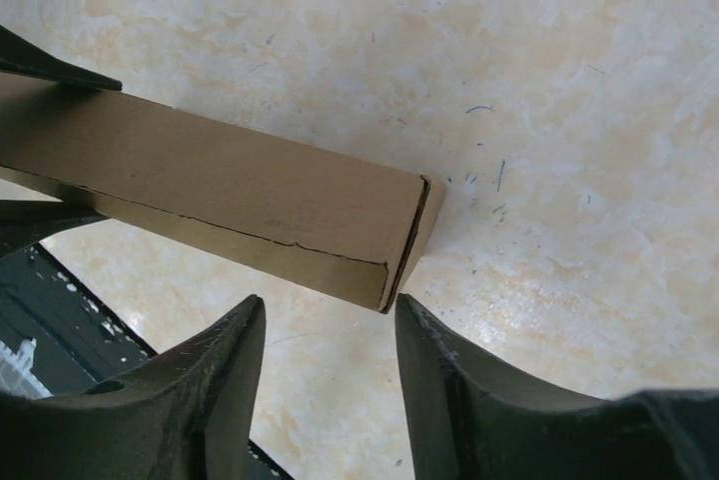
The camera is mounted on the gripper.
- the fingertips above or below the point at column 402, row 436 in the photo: above
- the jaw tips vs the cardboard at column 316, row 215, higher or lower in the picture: lower
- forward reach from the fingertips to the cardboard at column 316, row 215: 3.6 cm
